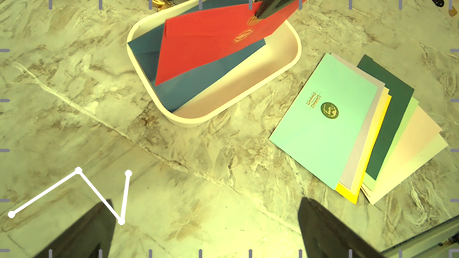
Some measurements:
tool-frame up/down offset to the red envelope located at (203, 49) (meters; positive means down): -0.040
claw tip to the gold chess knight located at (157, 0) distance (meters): 0.339
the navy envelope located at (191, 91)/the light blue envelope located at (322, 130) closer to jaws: navy envelope
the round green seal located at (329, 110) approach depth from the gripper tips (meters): 0.234
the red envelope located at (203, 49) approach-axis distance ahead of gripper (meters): 0.146
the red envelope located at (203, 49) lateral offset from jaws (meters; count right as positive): -0.004
